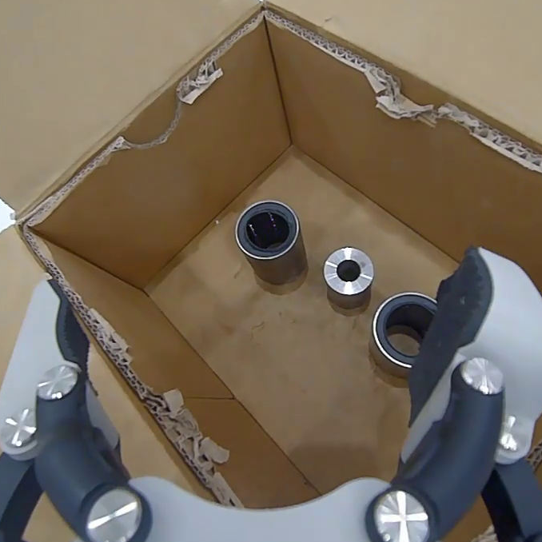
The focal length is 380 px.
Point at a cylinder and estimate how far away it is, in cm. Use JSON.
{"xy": [269, 236], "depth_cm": 32.2}
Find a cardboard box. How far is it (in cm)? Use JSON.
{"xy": [443, 83], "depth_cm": 20.8}
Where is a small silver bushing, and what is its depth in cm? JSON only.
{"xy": [404, 317], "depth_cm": 26.7}
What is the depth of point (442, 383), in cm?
7.6
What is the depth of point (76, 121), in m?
0.243
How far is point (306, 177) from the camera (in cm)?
38.7
